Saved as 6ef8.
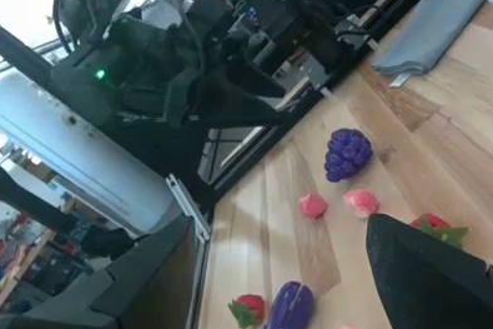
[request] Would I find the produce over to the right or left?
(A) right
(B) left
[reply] A
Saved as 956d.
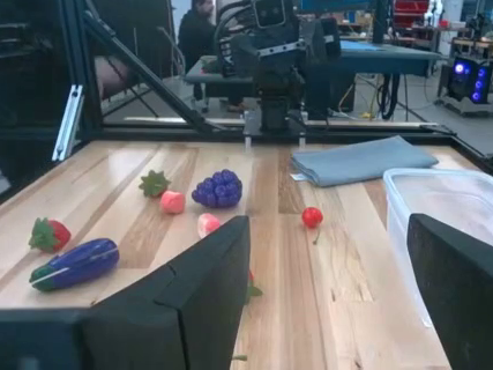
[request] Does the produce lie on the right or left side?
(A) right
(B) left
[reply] B
